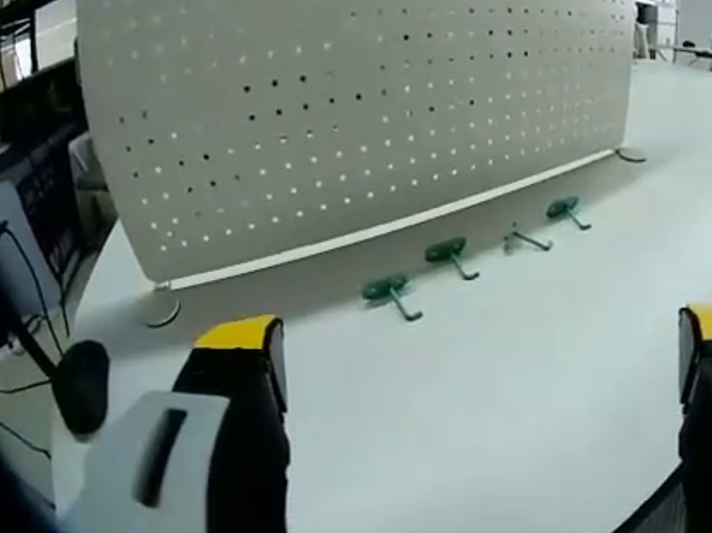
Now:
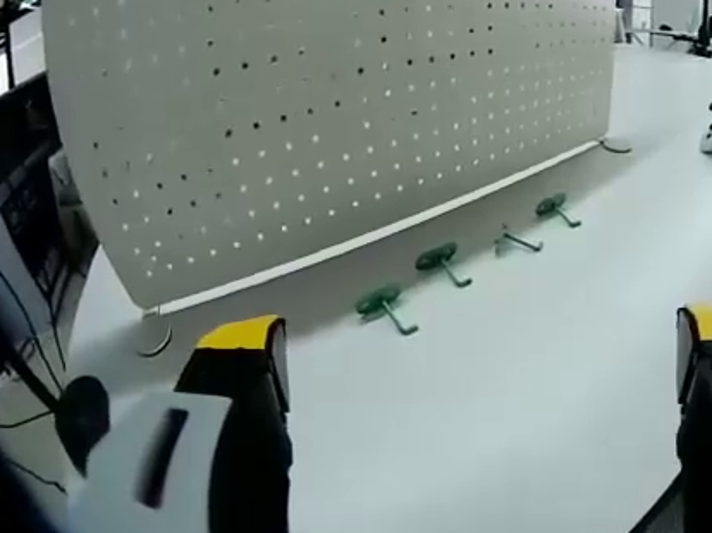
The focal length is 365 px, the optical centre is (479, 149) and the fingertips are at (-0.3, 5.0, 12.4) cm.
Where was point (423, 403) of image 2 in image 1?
[423, 388]
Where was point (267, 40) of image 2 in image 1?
[291, 33]
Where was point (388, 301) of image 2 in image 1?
[395, 289]
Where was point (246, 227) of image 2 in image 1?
[262, 210]
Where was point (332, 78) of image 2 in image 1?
[353, 72]
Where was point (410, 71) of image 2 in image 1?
[429, 70]
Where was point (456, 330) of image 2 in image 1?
[463, 322]
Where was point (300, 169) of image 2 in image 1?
[318, 157]
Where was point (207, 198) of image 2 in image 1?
[226, 179]
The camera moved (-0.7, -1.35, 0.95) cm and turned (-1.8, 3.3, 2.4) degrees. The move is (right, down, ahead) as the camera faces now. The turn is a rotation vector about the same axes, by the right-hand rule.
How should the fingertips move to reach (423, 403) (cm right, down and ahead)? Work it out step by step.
In image 1: (423, 388)
Lens distortion: too large to triangulate
Depth by eye ~ 20.1 cm
Right of the camera ~ -3.8 cm
Down from the camera ~ 17.1 cm
From the fingertips = (right, down, depth) - fingertips = (-3.8, 17.1, 20.1) - (-0.3, 5.0, 12.4) = (-3.5, 12.1, 7.7) cm
Would the fingertips close on that exact spot? no
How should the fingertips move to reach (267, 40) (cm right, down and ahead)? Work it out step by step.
In image 1: (291, 33)
Lens distortion: large, but it has little effect on this depth
Without the rotation = (291, 33) rotated by (1.8, -3.3, -2.4) degrees = (256, 25)
Disparity in y = 25 - 40 = -15 px
Pixels from centre = 25 - 149 = -124 px
Depth = (focal length * move down - pixels from centre * move ahead) / disparity = (365 * (-1.35) - (-124) * 0.95) / (-15) = (-492.75 - (-117.8)) / (-15) = -374.95 / (-15) = 25.0 cm
Right of the camera ~ -17.2 cm
Down from the camera ~ -8.9 cm
From the fingertips = (right, down, depth) - fingertips = (-17.2, -8.9, 25.0) - (-0.3, 5.0, 12.4) = (-16.9, -13.9, 12.6) cm
Would the fingertips close on that exact spot? no
